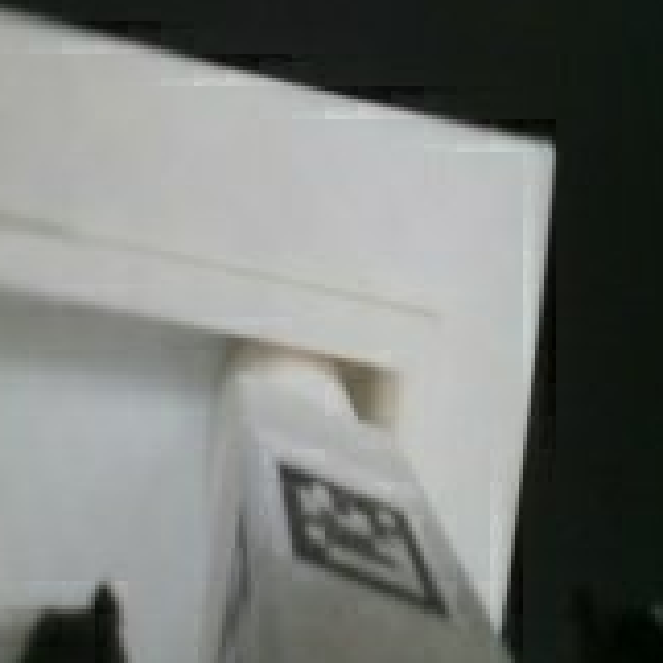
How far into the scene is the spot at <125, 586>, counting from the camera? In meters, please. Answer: 0.152 m.
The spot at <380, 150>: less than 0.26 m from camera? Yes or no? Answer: Yes.
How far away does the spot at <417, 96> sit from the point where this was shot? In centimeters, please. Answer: 14.9 cm.
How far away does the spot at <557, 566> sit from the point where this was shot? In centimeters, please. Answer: 17.0 cm.
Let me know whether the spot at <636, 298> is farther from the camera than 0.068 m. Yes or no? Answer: Yes.
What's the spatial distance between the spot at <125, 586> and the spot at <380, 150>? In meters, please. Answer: 0.084 m.
